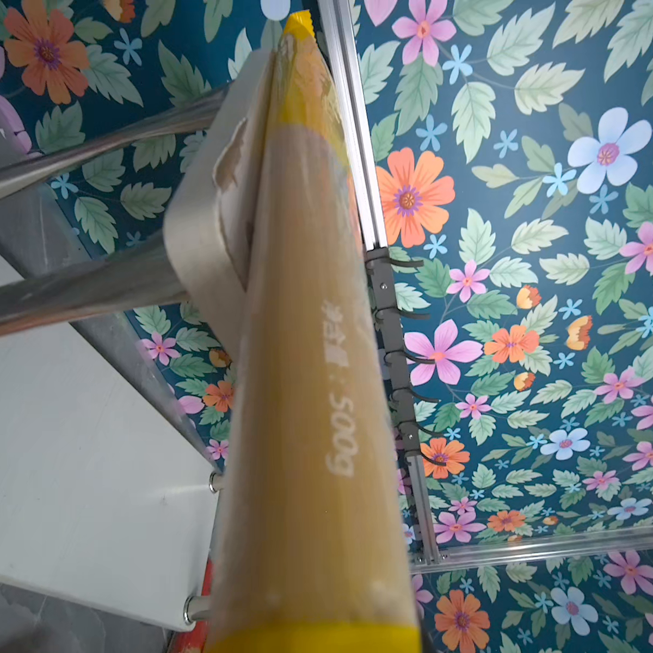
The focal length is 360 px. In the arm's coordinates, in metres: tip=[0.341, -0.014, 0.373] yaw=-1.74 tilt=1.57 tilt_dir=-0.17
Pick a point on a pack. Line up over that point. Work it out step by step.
Pack: at (313, 396)
Spot straight below the gripper: left of the picture
Error right in the picture: about -0.047 m (measured parallel to the ground, though from here the point appears right of the landing spot)
Error up in the picture: about -0.006 m
Picture right, in the arm's axes = (cos(yaw), sin(yaw)) = (cos(-1.74), sin(-1.74)) = (-0.168, -0.986)
Picture up, in the arm's axes = (-sin(yaw), cos(yaw)) = (0.986, -0.168)
Move = error right * picture right + error up * picture up = -0.047 * (-0.168, -0.986) + (-0.006) * (0.986, -0.168) = (0.002, 0.047) m
Target = tip + move = (0.341, -0.014) + (0.002, 0.047) = (0.343, 0.033) m
Length of the move = sqrt(0.002^2 + 0.047^2) = 0.047 m
Already lined up (within 0.02 m)? 0.047 >= 0.02, so no
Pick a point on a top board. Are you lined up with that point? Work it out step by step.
Top board: at (206, 237)
Spot straight below the gripper: left of the picture
Error right in the picture: about -0.071 m (measured parallel to the ground, though from here the point appears right of the landing spot)
Error up in the picture: about 0.029 m
Picture right, in the arm's axes = (cos(yaw), sin(yaw)) = (cos(-1.74), sin(-1.74)) = (-0.168, -0.986)
Picture up, in the arm's axes = (-sin(yaw), cos(yaw)) = (0.986, -0.168)
Move = error right * picture right + error up * picture up = -0.071 * (-0.168, -0.986) + 0.029 * (0.986, -0.168) = (0.041, 0.065) m
Target = tip + move = (0.341, -0.014) + (0.041, 0.065) = (0.382, 0.051) m
Length of the move = sqrt(0.041^2 + 0.065^2) = 0.077 m
Lined up (within 0.02 m)? 0.077 >= 0.02, so no
